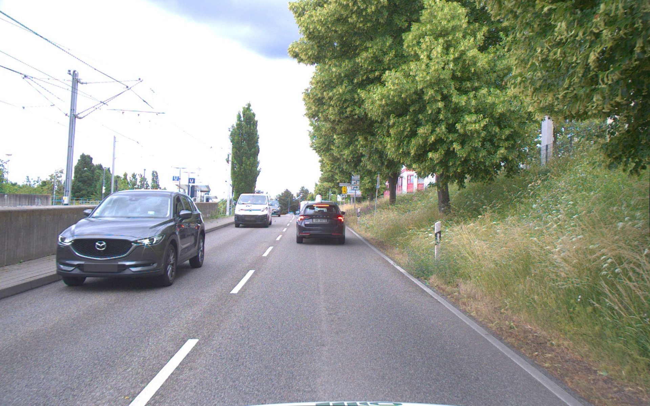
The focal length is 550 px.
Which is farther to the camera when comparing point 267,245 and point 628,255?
point 267,245

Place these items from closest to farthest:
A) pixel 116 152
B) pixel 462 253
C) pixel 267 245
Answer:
pixel 462 253 → pixel 267 245 → pixel 116 152

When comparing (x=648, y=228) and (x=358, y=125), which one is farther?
(x=358, y=125)

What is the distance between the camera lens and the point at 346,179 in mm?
48537

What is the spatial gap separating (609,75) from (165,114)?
1030 inches

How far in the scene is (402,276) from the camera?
1129 centimetres

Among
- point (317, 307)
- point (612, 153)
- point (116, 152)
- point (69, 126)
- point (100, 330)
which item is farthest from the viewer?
point (116, 152)

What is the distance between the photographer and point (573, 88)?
5.71 metres

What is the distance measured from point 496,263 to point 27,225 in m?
9.26

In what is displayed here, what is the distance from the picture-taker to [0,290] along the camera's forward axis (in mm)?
8285

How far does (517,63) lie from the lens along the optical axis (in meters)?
7.98

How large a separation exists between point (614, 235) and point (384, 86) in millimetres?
10895

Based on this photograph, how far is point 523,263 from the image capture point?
334 inches

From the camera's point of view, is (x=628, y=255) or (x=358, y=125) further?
(x=358, y=125)

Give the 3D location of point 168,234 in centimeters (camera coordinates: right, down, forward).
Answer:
(-292, 59, 984)

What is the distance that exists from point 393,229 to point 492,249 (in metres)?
10.6

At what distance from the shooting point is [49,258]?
39.4 ft

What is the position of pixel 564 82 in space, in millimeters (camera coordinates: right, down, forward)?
(2451, -1178, 5733)

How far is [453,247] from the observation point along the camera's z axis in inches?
432

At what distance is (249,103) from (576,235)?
58574 millimetres

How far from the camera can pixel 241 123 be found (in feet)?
207

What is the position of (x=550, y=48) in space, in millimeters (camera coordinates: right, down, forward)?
(2214, -1450, 5486)

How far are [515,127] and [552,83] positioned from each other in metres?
9.58
